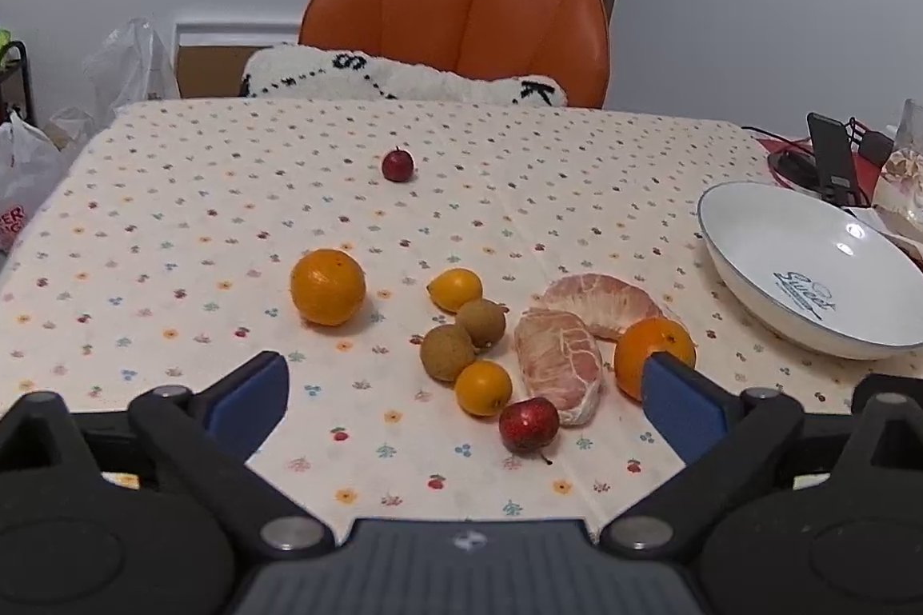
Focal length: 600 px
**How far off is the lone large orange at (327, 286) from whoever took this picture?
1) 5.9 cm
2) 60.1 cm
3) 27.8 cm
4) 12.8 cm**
3) 27.8 cm

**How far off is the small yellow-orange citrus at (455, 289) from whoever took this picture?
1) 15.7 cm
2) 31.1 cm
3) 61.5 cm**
2) 31.1 cm

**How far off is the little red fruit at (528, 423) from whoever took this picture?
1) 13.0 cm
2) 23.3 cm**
2) 23.3 cm

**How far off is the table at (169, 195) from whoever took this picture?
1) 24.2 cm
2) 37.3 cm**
2) 37.3 cm

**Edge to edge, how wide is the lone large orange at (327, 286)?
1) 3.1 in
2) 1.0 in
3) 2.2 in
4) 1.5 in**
4) 1.5 in

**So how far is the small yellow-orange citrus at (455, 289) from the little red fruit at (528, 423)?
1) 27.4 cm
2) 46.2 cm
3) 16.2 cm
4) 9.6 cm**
4) 9.6 cm

